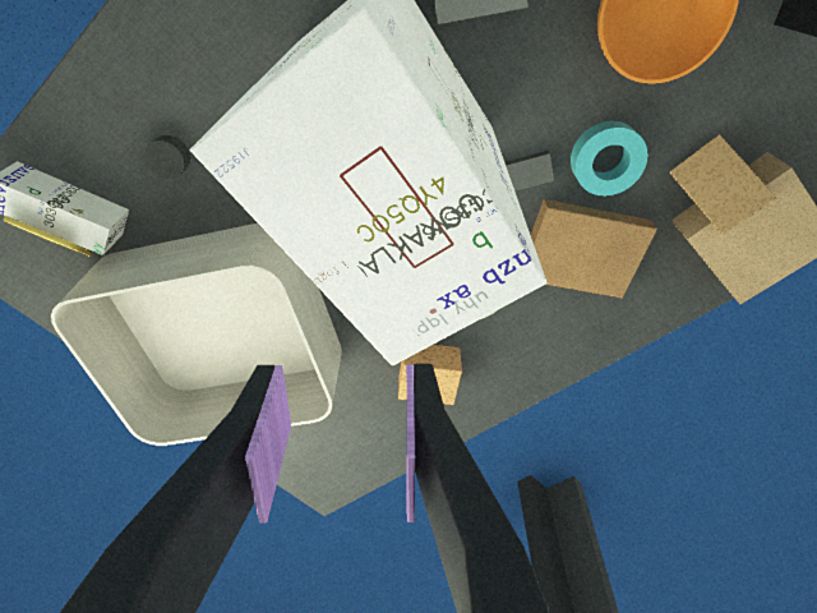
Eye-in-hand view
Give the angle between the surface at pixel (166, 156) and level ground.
0°
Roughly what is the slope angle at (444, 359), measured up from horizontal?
90°
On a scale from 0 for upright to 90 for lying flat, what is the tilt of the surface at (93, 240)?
90°
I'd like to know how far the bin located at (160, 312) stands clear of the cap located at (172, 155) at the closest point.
64mm
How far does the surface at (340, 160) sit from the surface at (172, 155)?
312mm
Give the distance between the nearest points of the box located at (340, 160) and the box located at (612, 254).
86mm
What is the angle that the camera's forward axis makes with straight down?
35°
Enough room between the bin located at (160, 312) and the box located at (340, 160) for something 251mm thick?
no
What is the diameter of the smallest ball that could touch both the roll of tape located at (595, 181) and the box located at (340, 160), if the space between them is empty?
76mm
